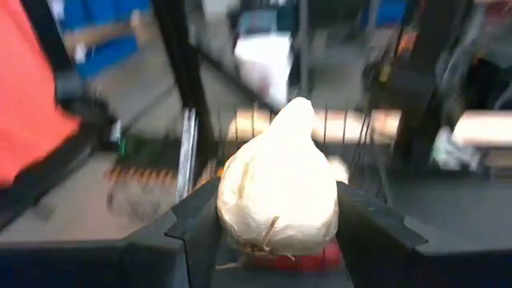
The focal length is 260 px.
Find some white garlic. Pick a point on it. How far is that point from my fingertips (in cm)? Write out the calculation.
Where the fingertips would meet: at (282, 190), depth ≈ 10.9 cm
White garlic: at (278, 179), depth ≈ 8.8 cm
Ahead = object depth - fingertip depth = 8.8 - 10.9 = -2.1 cm
Right of the fingertips ≈ -0.3 cm
Down from the fingertips ≈ -0.7 cm
Total distance = √(ahead² + right² + down²) = √((-2.1)² + (-0.3)² + (-0.7)²) = 2.2 cm
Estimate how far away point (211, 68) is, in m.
0.39
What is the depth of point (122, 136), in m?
0.56
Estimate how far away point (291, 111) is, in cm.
11.1
